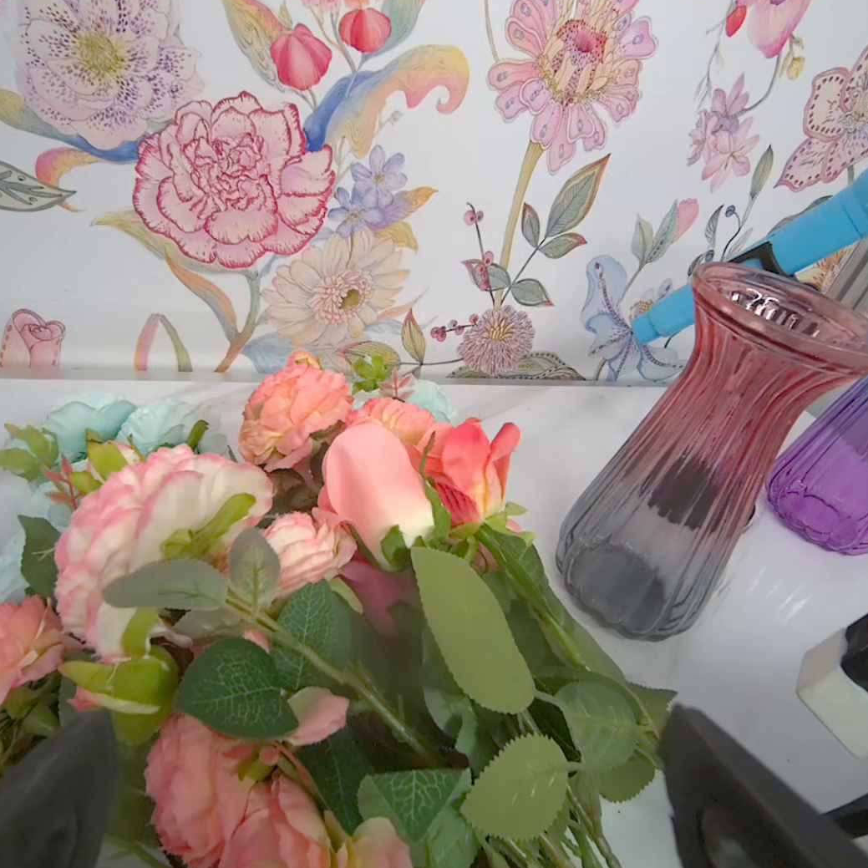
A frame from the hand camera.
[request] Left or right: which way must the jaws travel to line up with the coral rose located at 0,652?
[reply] left
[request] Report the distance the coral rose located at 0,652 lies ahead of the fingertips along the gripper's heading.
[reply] 8.4 centimetres
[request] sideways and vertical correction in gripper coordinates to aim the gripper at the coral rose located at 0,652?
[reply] left by 14.1 centimetres, down by 7.2 centimetres
